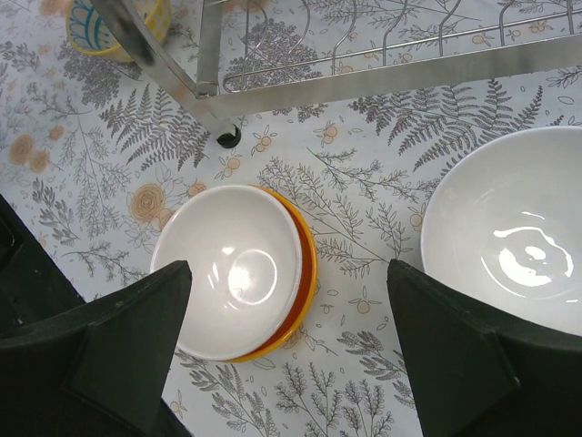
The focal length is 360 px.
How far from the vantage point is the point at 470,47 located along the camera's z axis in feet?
0.95

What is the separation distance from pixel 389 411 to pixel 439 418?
0.17m

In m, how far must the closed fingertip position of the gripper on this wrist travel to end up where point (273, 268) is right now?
0.13

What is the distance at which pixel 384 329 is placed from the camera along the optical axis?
0.853ft

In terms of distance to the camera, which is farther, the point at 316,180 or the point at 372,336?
the point at 316,180

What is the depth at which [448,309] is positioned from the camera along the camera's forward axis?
92 mm

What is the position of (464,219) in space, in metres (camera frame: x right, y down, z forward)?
(0.098, -0.002, 0.202)

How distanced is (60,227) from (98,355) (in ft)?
1.21

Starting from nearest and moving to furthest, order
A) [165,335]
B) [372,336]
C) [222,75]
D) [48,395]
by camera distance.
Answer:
[48,395]
[165,335]
[372,336]
[222,75]

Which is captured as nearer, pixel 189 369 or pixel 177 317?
pixel 177 317

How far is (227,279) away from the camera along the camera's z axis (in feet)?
0.92

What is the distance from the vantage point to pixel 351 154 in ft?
0.98

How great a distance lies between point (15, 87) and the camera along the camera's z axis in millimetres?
466

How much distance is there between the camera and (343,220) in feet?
0.95

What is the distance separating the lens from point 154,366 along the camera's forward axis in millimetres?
110

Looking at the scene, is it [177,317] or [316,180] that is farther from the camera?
[316,180]

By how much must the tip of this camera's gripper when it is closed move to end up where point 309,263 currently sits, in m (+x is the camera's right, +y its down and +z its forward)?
(0.013, 0.007, 0.082)

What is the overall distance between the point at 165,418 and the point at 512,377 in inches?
11.96

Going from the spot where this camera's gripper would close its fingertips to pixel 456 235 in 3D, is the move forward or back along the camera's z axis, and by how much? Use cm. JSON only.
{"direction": "forward", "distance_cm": 5.1}

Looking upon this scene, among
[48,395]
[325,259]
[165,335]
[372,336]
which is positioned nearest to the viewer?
[48,395]

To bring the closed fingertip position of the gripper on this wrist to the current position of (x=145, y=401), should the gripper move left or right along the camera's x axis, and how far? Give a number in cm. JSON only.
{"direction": "left", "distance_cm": 4.2}

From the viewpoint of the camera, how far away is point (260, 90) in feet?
0.83

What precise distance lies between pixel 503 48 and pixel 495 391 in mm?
208

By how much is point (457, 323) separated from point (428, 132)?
0.758 ft

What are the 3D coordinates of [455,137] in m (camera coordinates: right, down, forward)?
(0.128, -0.067, 0.277)

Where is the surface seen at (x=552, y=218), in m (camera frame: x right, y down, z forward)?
(0.150, -0.003, 0.202)

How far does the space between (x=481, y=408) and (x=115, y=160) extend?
1.300 feet
